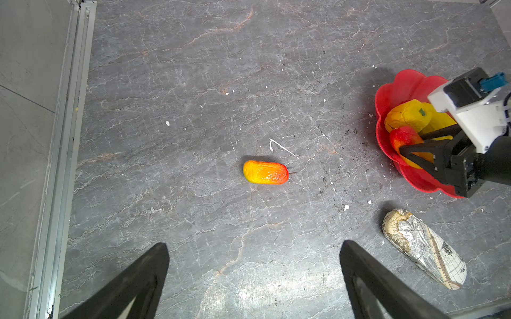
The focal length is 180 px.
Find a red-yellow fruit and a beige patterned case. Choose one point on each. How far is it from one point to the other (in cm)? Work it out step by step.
Red-yellow fruit: at (402, 136), depth ~ 31.7 cm
Beige patterned case: at (425, 249), depth ~ 31.6 cm
Difference in the image plane ~ 19.1 cm
Depth difference = 31.7 - 31.6 = 0.1 cm
Straight-line distance = sqrt(difference in the image plane**2 + depth difference**2) = sqrt(19.1**2 + 0.1**2) = 19.1 cm
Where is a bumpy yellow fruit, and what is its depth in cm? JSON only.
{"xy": [406, 116], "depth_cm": 33.6}
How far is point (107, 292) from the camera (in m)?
0.064
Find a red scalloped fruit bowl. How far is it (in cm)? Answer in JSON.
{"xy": [401, 83], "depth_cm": 39.8}
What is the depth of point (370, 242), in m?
0.342
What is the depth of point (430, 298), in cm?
33.3
